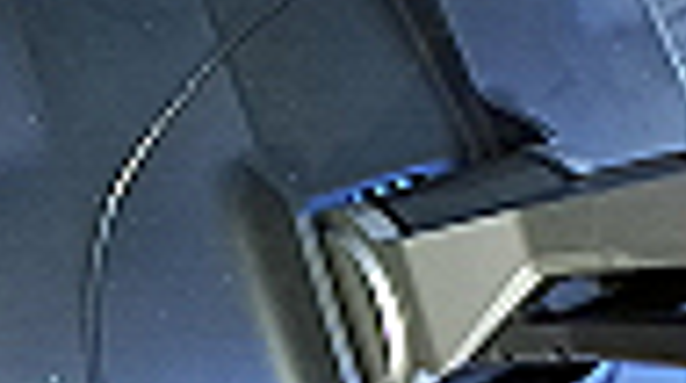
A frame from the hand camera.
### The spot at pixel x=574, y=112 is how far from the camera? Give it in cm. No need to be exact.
56 centimetres

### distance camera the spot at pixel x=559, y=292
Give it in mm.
311 millimetres

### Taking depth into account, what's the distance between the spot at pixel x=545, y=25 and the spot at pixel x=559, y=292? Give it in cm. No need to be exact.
34 centimetres

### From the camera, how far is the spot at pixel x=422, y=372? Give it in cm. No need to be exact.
34 centimetres

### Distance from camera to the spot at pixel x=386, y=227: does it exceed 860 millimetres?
no

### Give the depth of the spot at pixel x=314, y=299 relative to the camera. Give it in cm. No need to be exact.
39 centimetres

